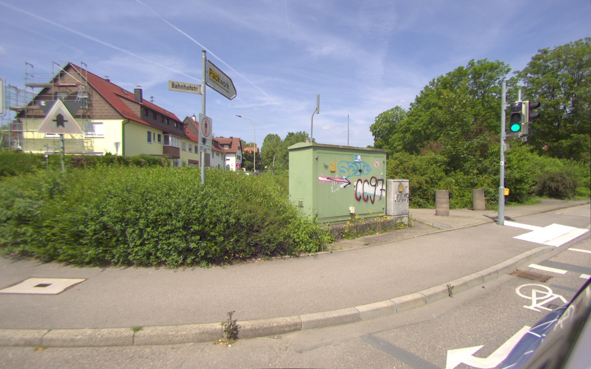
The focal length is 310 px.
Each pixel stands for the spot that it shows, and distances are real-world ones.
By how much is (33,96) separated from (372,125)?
191 feet

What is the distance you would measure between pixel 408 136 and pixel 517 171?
107 ft

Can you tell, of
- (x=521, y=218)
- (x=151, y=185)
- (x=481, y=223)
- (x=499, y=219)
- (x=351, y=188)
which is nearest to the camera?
(x=151, y=185)

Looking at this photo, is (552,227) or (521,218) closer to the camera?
(552,227)

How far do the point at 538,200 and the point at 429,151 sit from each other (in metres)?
6.34

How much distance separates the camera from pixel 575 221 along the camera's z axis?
10.1 meters

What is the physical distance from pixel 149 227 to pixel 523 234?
349 inches

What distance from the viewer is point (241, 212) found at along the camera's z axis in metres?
4.91

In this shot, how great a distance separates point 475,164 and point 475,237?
11275 millimetres

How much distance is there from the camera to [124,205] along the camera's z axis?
14.7 ft

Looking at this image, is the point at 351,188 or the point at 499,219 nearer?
the point at 351,188

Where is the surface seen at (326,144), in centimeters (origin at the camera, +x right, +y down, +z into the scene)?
(79, -80, 699)

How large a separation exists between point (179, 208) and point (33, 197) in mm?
2525

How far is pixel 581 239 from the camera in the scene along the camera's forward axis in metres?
7.68

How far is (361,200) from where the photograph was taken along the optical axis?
25.4 feet

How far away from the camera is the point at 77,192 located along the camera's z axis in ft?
15.5

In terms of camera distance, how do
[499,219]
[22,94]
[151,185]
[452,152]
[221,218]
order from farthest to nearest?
[22,94] → [452,152] → [499,219] → [151,185] → [221,218]

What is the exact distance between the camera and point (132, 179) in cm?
475

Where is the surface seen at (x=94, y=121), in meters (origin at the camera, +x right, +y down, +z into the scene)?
(-18.60, -5.37, 28.93)

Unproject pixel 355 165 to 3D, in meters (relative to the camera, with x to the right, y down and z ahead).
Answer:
(1.59, -0.37, 7.62)

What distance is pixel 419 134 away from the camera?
147 ft

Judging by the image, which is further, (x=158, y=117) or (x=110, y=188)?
(x=158, y=117)

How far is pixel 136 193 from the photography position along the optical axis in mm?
4582
